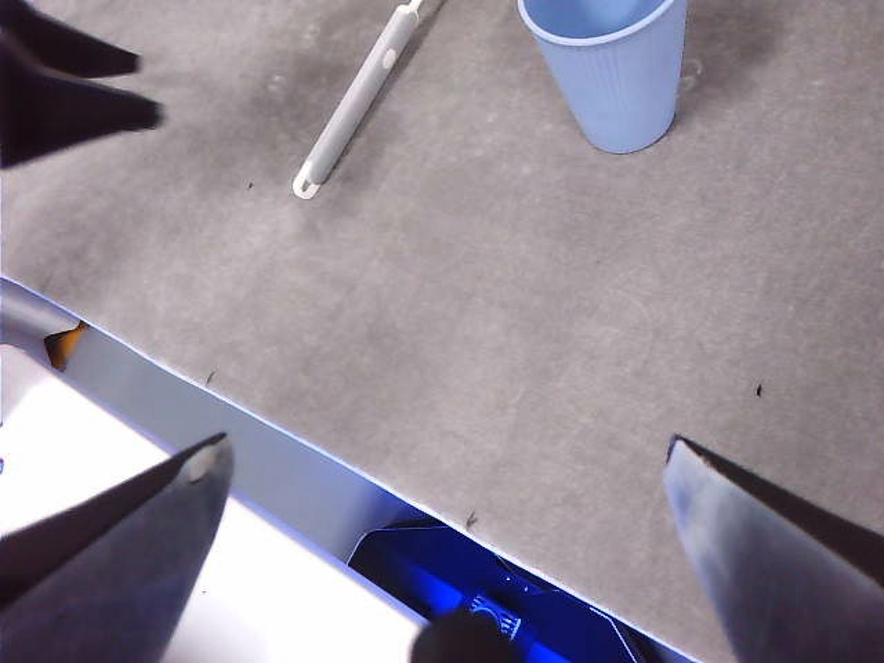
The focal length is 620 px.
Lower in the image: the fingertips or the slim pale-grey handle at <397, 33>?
The fingertips
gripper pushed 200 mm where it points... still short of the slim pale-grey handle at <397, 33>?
Yes
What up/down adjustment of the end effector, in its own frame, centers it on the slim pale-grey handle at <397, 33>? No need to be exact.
4 in up
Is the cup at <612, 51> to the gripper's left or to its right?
Right
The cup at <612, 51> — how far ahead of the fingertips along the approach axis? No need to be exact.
8 in
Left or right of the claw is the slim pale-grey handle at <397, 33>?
Left
